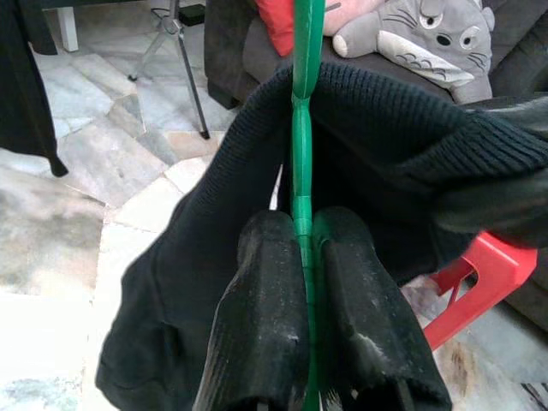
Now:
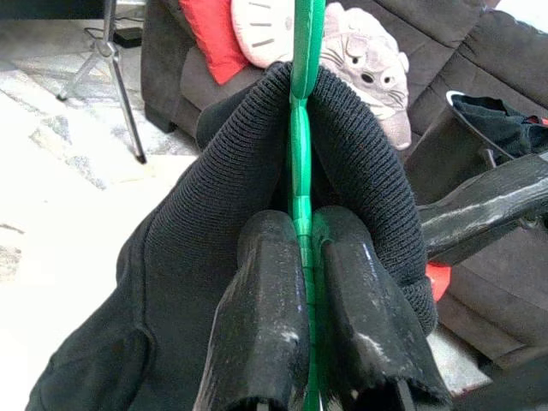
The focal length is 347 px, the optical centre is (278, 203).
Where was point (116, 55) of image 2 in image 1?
[181, 32]
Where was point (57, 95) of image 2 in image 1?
[129, 75]
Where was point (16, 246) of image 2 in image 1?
[98, 216]
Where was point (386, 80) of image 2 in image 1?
[466, 41]
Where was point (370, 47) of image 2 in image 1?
[448, 4]
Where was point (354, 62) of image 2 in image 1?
[429, 23]
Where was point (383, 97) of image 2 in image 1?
[461, 61]
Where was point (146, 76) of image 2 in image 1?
[209, 52]
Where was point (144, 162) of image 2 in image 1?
[207, 137]
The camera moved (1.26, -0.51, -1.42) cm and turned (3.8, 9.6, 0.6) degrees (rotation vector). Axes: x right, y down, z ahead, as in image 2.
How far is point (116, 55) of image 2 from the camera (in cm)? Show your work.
In image 1: (181, 32)
Lens distortion: small
Without the rotation = (181, 32) rotated by (-3.8, -9.6, -0.6) degrees = (117, 51)
Parallax in y = 51 − 55 = -4 px, too small to triangulate
Depth by eye ≈ 102.0 cm
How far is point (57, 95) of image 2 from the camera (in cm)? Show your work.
In image 1: (129, 75)
Lens distortion: small
Without the rotation = (129, 75) rotated by (-3.8, -9.6, -0.6) degrees = (57, 92)
Parallax in y = 92 − 95 = -3 px, too small to triangulate
Depth by eye ≈ 122.9 cm
